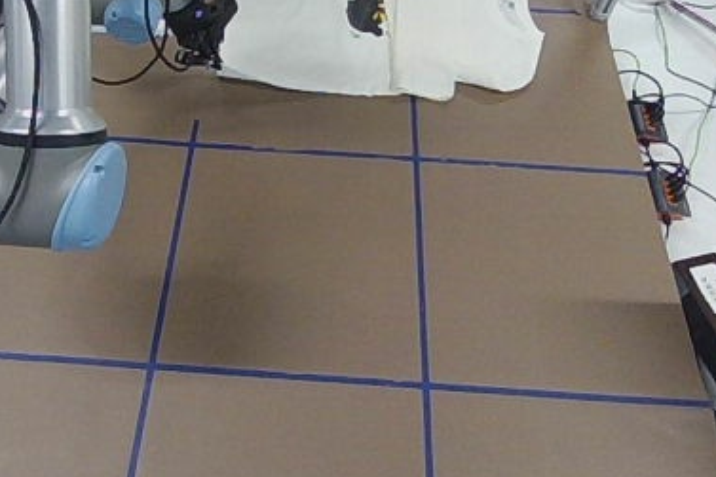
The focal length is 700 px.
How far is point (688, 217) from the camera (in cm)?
128.8
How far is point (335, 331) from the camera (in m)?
1.056
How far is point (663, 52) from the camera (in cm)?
154.0
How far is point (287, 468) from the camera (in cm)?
94.4
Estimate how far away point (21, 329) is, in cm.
105.7
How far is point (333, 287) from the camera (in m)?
1.097
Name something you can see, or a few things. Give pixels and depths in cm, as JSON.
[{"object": "cream long-sleeve cat shirt", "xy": [331, 12], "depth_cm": 145.3}, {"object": "black power adapter box", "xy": [711, 280], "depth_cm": 114.6}, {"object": "small black relay board", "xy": [648, 116], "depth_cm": 138.2}]
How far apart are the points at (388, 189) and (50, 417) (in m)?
0.636
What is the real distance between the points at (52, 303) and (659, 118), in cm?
117.5
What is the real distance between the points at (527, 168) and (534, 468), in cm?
50.4
